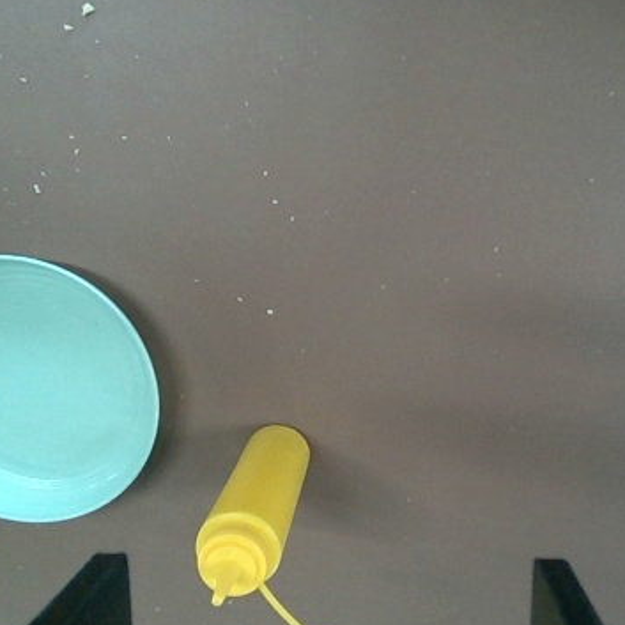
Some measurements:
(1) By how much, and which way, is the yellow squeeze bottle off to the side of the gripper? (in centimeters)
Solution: left by 6.1
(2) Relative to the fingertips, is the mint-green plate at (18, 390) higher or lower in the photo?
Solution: higher
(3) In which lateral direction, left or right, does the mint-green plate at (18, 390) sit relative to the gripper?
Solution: left
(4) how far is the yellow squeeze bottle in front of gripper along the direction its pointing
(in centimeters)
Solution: 18.8
